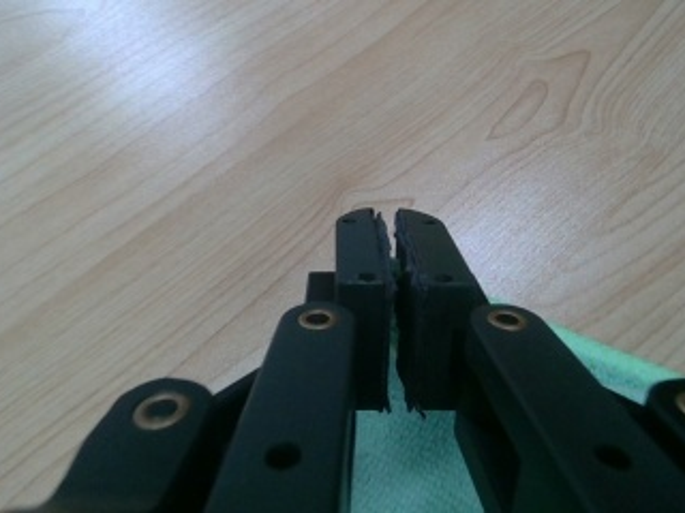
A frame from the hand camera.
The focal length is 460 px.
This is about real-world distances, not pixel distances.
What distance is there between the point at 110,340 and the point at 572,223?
0.144 m
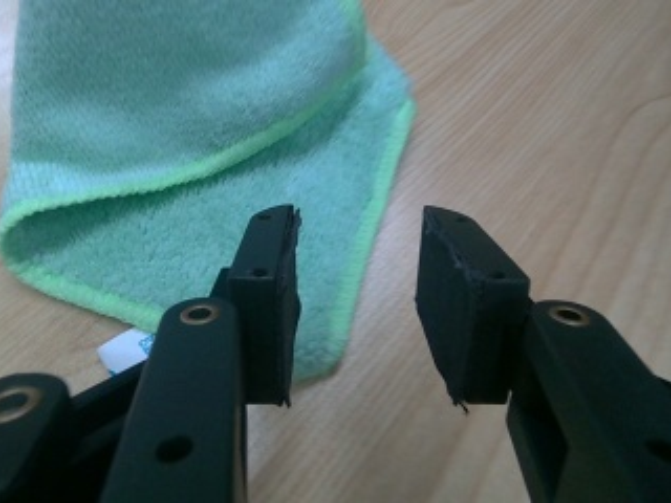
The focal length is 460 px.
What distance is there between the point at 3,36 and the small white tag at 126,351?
0.151 m
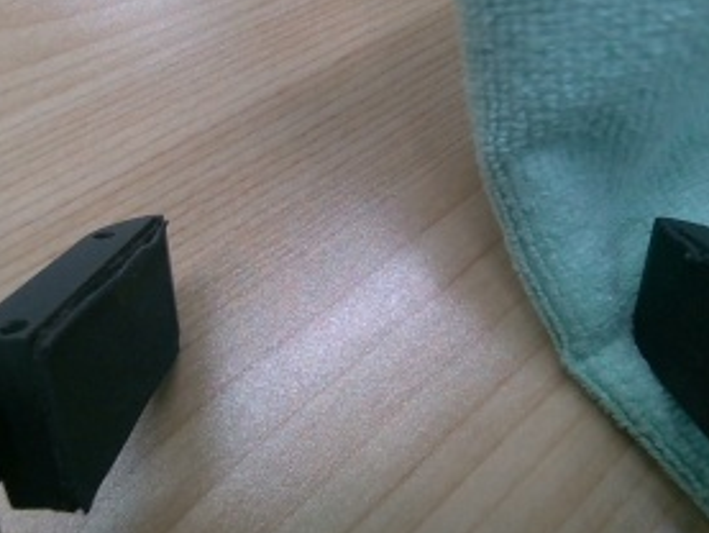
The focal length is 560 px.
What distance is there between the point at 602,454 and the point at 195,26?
0.125 m
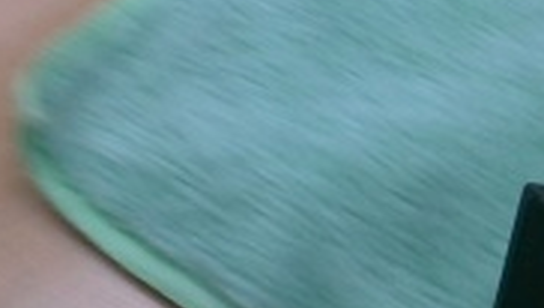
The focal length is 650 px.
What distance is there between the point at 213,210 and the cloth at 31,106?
0.045 m
